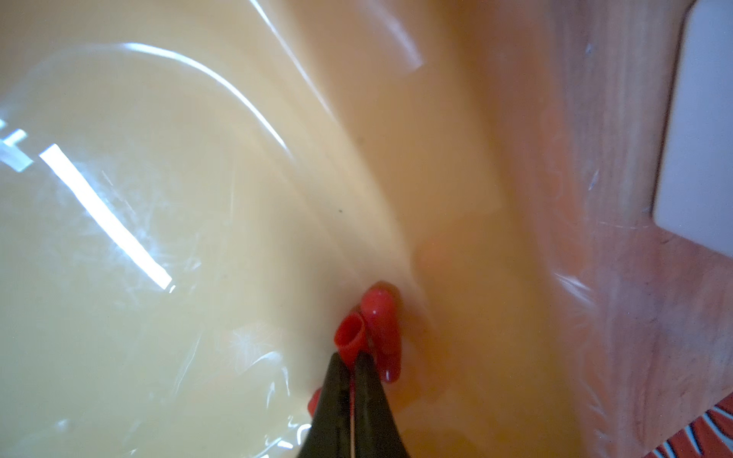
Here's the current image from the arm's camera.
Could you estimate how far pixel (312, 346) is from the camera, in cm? approximately 9.9 centimeters
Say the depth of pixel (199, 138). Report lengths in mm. approximately 67 millimeters
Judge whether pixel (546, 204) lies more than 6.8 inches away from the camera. no
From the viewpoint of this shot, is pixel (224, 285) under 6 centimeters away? no
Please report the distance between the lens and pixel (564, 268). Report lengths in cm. approximately 12.8 centimeters
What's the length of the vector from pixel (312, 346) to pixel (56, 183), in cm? approximately 8.6 centimeters
